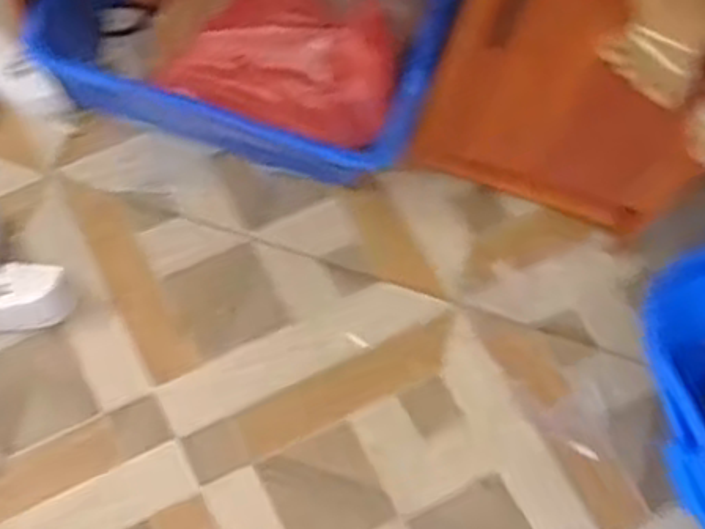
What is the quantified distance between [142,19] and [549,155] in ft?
2.040

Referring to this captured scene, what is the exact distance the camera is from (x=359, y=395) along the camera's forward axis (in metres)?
1.396

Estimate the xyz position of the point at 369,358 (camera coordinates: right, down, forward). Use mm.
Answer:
(19, 126, 1423)

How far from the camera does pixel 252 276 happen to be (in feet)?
4.701

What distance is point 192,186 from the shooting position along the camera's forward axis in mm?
1513

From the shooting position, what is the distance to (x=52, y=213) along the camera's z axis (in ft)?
4.629

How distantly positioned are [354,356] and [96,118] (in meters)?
0.510

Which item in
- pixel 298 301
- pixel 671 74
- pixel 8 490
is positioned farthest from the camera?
pixel 298 301

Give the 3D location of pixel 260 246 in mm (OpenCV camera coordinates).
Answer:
(-131, -26, 1450)

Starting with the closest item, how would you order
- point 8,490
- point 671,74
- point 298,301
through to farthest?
point 671,74
point 8,490
point 298,301

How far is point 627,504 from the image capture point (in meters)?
1.399

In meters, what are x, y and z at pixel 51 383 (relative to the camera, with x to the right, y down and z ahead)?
(-0.402, 0.159, 1.352)

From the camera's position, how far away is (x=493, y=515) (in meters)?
1.364

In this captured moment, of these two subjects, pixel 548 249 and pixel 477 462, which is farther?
pixel 548 249

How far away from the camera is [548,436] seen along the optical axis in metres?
1.421

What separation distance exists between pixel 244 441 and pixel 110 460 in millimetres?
176

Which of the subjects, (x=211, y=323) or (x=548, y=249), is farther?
(x=548, y=249)

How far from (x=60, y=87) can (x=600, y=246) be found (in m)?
0.810

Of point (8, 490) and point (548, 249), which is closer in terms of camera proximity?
point (8, 490)

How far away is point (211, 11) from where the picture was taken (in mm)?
1510

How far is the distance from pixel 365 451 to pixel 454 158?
1.311ft

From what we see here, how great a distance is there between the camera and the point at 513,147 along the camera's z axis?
4.423 ft

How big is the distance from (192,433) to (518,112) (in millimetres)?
574
